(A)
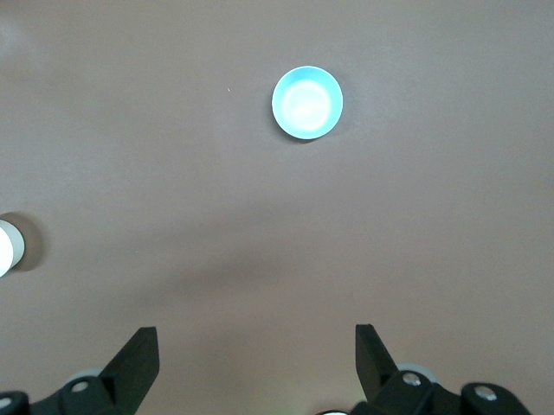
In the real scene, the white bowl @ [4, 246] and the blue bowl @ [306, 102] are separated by 60 cm, point to point.
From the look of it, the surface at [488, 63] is 59 cm from the camera.
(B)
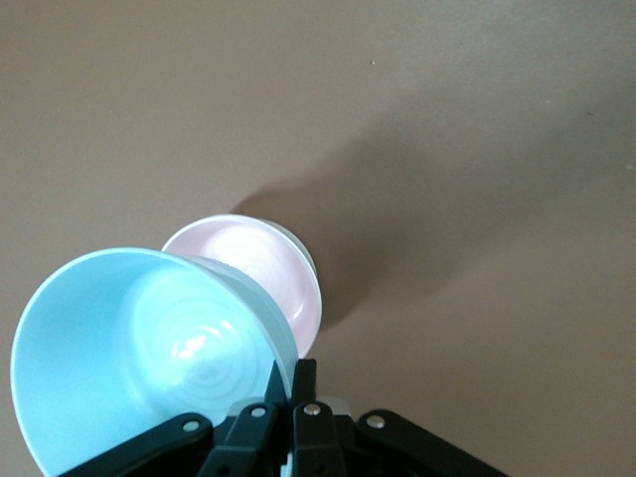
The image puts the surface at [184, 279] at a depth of 18 cm.
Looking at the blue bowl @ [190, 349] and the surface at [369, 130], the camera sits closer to the blue bowl @ [190, 349].
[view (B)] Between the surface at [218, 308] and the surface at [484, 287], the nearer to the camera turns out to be the surface at [218, 308].
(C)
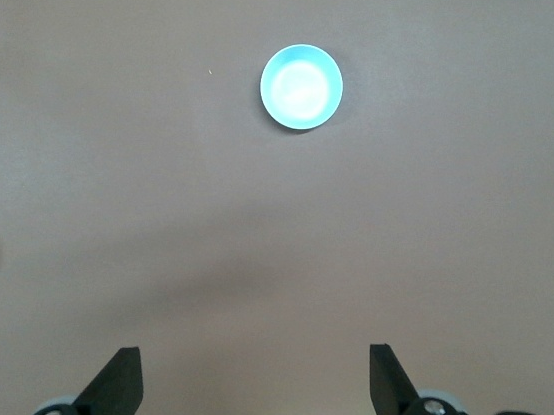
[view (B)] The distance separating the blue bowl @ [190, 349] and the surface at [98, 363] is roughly 4 cm.
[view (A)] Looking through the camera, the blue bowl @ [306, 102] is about 60 cm away.
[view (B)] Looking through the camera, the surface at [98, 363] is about 18 cm away.
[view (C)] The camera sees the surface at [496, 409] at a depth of 68 cm.
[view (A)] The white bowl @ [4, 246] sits 60 cm from the camera.
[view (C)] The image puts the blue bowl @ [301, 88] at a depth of 60 cm.
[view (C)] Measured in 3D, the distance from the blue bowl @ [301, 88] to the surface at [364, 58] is 11 cm.
